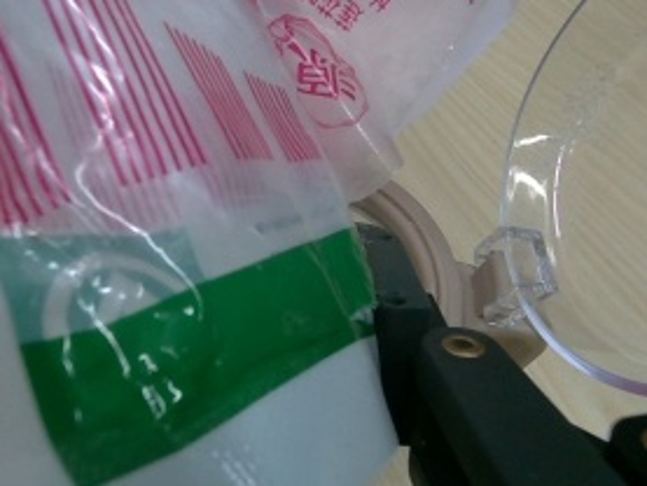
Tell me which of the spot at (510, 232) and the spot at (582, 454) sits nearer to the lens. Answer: spot at (582, 454)
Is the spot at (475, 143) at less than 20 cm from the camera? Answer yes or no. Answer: No.
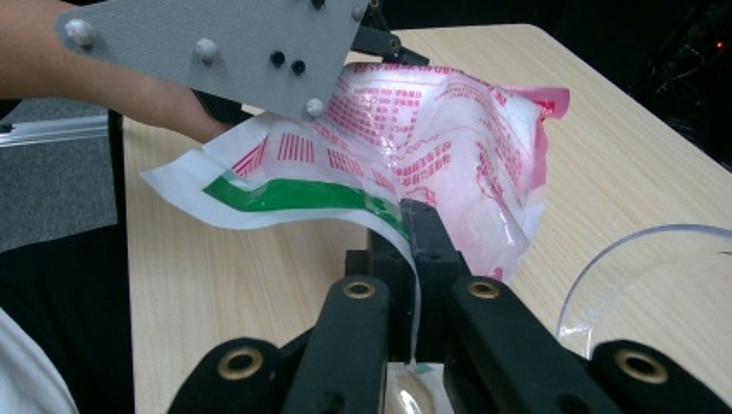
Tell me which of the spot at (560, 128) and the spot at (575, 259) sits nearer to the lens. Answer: spot at (575, 259)
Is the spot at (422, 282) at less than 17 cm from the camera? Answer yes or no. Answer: Yes.
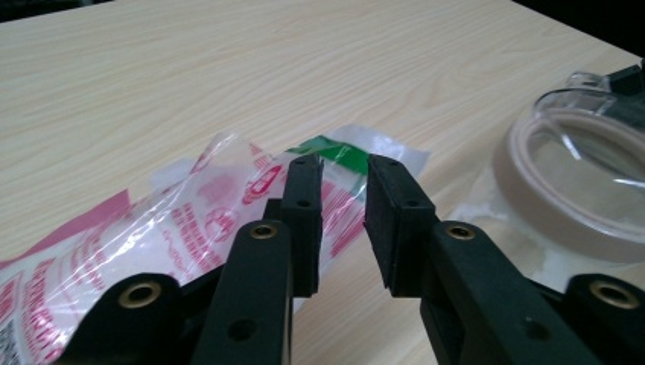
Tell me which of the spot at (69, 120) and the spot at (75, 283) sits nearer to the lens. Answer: spot at (75, 283)
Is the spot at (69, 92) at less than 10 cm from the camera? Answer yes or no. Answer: No.
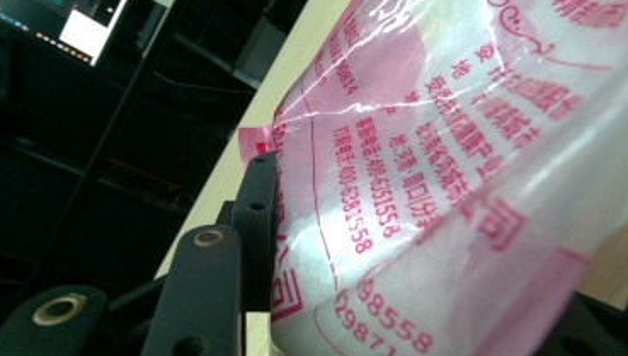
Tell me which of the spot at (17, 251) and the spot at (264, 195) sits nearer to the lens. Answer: spot at (264, 195)
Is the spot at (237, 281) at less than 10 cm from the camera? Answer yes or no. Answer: Yes.
